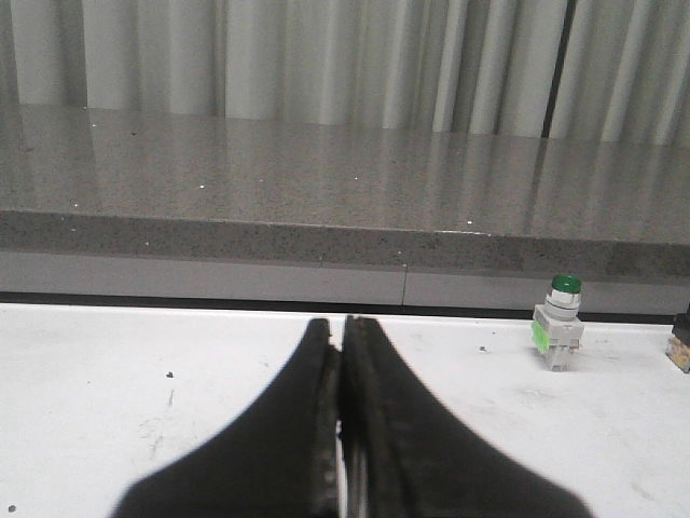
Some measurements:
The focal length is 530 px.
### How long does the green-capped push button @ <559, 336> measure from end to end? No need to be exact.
about 3 in

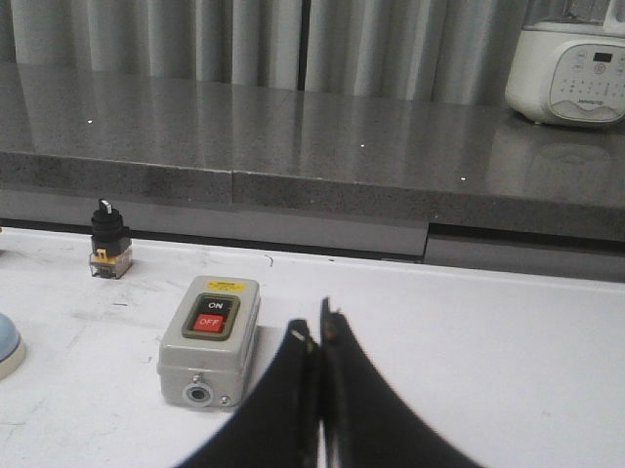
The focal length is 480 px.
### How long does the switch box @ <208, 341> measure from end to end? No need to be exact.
about 4 in

